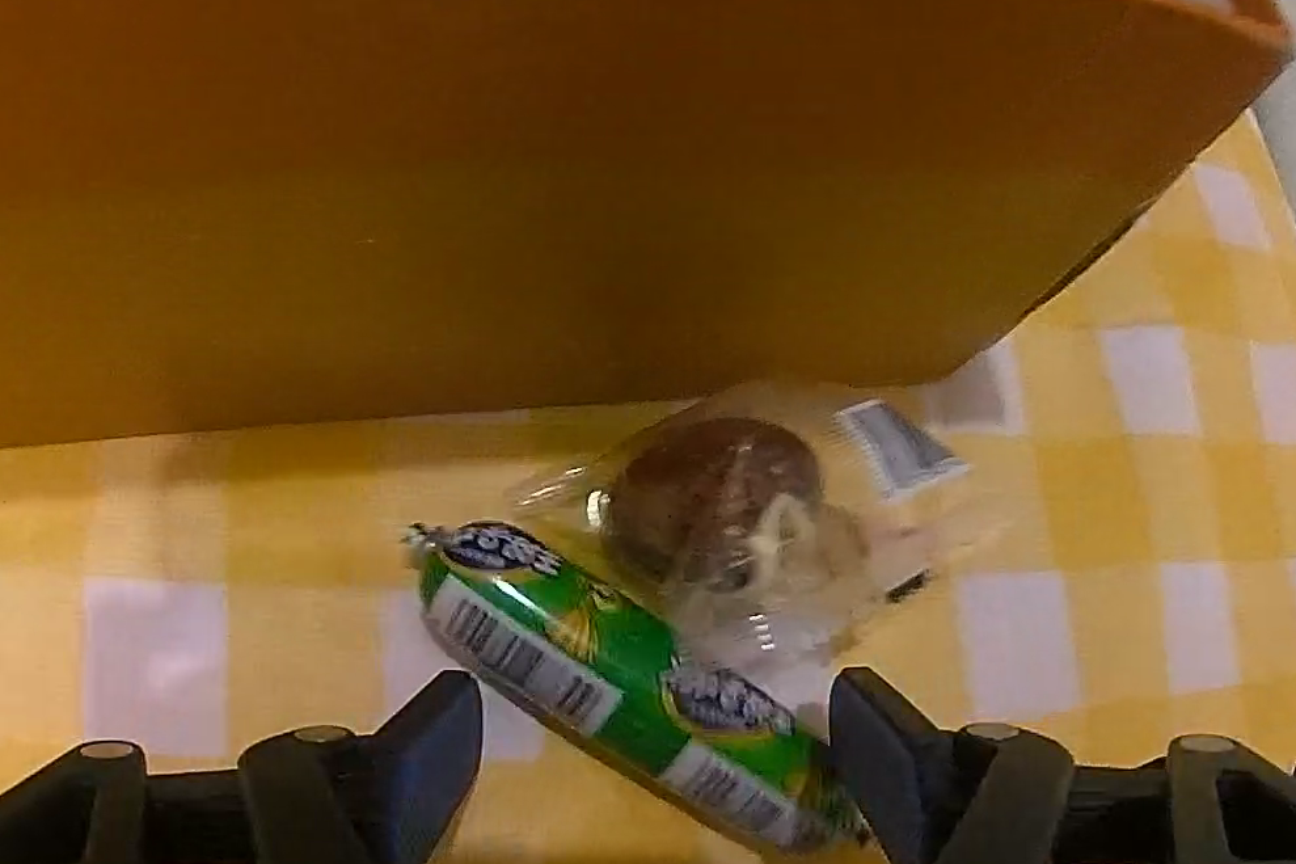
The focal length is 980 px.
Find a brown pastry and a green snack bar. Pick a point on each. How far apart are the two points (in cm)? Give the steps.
Brown pastry: at (689, 501), depth ≈ 15.6 cm
Green snack bar: at (573, 649), depth ≈ 15.3 cm
Gap in the image plane ≈ 3.0 cm
Depth gap = 15.6 - 15.3 = 0.3 cm
Total distance = √(gap in the image plane² + depth gap²) = √(3.0² + 0.3²) = 3.0 cm
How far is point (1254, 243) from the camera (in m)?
0.260
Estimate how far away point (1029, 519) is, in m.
0.206
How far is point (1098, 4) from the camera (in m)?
0.100
